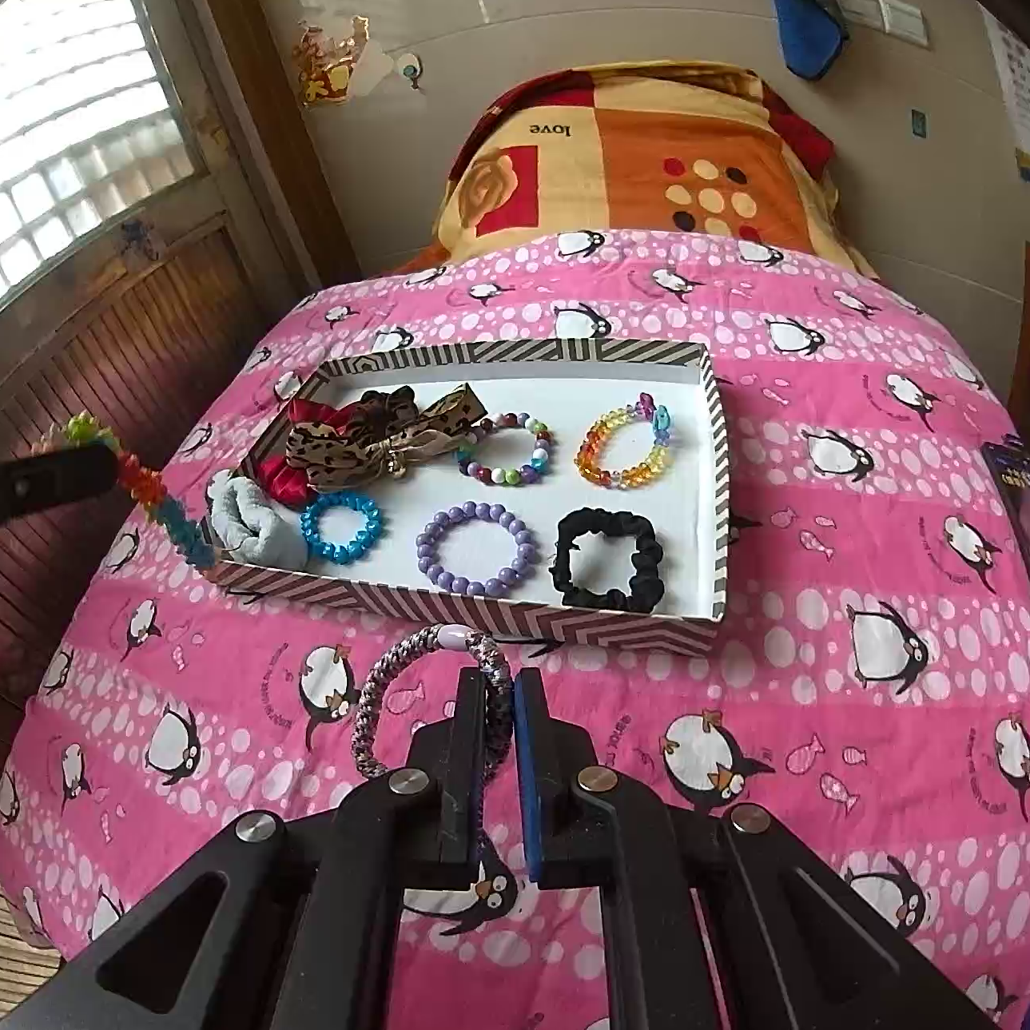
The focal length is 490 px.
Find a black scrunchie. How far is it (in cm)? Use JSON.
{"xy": [614, 522], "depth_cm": 25.6}
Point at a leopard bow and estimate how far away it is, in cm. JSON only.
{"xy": [334, 462], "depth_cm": 31.2}
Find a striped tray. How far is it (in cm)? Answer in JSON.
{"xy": [534, 620], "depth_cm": 21.8}
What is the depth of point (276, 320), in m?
0.713
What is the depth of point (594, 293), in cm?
40.6
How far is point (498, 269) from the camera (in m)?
0.474
